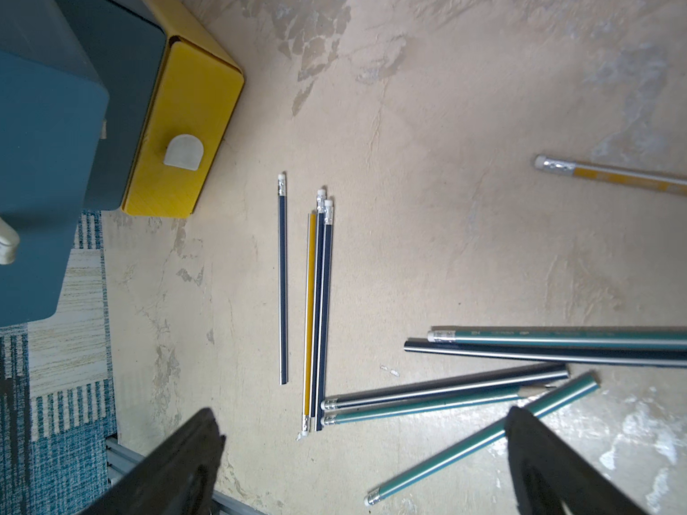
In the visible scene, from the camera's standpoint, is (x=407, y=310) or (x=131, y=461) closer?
(x=407, y=310)

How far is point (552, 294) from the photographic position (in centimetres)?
16.4

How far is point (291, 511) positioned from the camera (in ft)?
0.986

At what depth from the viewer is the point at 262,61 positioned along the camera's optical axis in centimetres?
31.6

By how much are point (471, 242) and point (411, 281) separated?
0.049 meters

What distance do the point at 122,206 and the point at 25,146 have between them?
0.668 ft

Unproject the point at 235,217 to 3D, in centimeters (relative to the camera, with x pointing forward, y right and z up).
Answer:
(35.0, -11.9, 4.2)

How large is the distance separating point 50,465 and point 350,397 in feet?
2.215

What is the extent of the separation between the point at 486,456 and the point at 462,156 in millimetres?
179

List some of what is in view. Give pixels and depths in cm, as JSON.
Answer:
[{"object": "yellow drawer", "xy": [182, 128], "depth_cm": 32.1}]

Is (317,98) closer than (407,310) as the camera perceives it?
No

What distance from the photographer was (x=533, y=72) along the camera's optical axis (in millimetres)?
167

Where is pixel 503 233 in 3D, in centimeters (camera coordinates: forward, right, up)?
(17.9, 9.7, 1.4)

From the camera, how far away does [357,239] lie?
9.72 inches

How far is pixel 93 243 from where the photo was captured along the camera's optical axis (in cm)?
67.4

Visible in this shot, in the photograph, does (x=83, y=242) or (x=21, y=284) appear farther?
(x=83, y=242)

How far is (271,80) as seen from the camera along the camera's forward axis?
0.308 metres

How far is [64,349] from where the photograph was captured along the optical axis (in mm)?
621
